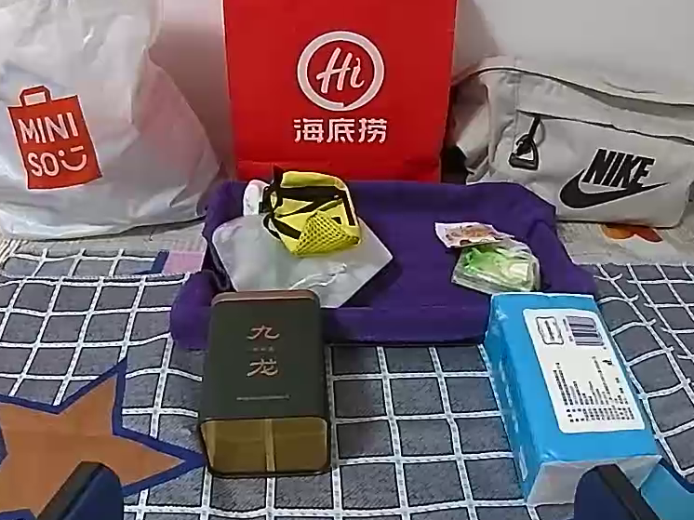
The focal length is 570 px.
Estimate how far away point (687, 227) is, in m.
0.66
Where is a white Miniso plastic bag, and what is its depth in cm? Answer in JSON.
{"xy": [71, 101], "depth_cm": 43.7}
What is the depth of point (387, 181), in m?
0.60
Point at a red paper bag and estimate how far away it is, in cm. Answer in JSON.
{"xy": [340, 64], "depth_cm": 52.7}
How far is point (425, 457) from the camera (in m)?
0.38
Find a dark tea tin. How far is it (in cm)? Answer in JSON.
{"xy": [266, 385], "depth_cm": 34.4}
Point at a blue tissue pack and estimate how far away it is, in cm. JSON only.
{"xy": [573, 399], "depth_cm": 35.0}
